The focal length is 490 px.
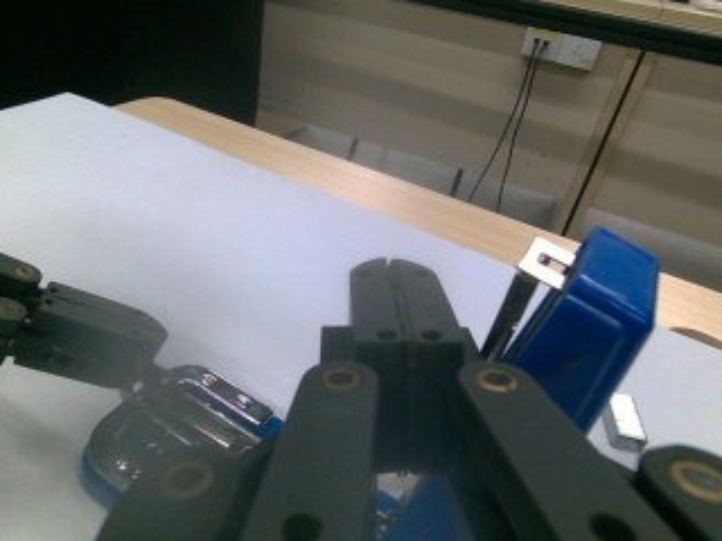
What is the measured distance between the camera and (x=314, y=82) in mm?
1487

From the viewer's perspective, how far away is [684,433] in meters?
0.219

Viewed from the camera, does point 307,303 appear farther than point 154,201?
No

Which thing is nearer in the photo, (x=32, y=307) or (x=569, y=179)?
(x=32, y=307)

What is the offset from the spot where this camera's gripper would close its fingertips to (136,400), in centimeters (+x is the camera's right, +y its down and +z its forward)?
(-8.6, 4.0, 6.1)

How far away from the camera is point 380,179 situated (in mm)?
430

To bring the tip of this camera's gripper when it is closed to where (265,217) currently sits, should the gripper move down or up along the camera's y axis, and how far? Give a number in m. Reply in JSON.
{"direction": "up", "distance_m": 0.041}

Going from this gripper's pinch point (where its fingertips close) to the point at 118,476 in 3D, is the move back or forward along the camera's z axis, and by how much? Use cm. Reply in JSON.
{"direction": "forward", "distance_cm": 4.3}

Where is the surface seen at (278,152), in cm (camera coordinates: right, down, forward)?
(-7.6, -10.9, 44.8)

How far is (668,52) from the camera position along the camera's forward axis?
32.39 inches

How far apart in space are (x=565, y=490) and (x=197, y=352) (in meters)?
0.198

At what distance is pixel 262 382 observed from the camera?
0.699ft

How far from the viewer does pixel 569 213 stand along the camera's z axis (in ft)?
4.536

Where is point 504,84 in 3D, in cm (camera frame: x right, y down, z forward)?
(36.9, -48.2, 127.6)

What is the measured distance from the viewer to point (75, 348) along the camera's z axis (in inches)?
5.84

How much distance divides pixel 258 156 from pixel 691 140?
1.175m

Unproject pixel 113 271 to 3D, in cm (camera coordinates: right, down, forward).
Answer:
(-13.2, 0.1, 25.8)

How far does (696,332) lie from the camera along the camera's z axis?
0.313 m

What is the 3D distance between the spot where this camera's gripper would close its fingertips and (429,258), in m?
0.195

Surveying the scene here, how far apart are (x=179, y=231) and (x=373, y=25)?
48.51 inches

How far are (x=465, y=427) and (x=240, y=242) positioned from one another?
0.806 ft

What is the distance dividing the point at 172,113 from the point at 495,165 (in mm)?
1082

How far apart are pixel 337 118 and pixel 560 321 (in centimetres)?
152.3

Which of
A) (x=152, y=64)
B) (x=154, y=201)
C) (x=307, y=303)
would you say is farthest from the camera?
(x=152, y=64)

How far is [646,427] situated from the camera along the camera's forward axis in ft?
0.721

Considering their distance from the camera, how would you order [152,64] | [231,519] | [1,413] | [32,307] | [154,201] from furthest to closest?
[152,64], [154,201], [1,413], [32,307], [231,519]

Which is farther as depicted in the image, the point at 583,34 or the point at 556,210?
the point at 556,210
